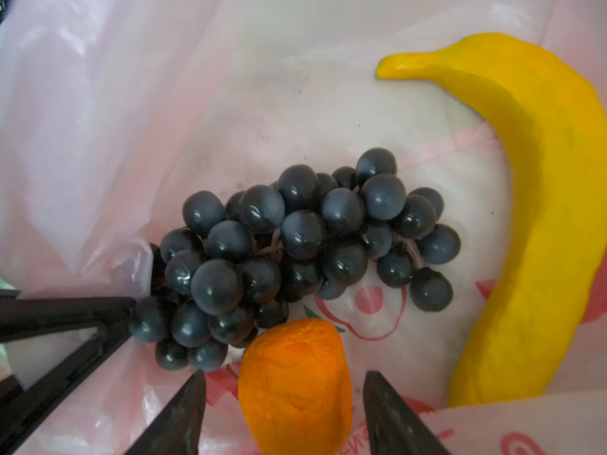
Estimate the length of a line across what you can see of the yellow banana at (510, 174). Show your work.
Real size ≈ 14.9 cm
Edge pixels: (479, 34), (554, 374)
Apparent size = √((554 - 479)² + (374 - 34)²) = 348 px
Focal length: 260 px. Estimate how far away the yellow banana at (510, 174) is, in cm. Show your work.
Distance from the camera = focal length · real size / apparent size = 260 · 14.9 / 348 = 11.1 cm
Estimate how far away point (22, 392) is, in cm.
9.1
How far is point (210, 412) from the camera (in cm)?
13.1
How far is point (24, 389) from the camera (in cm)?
9.1
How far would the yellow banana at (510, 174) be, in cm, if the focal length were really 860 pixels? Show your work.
Distance from the camera = focal length · real size / apparent size = 860 · 14.9 / 348 = 36.8 cm
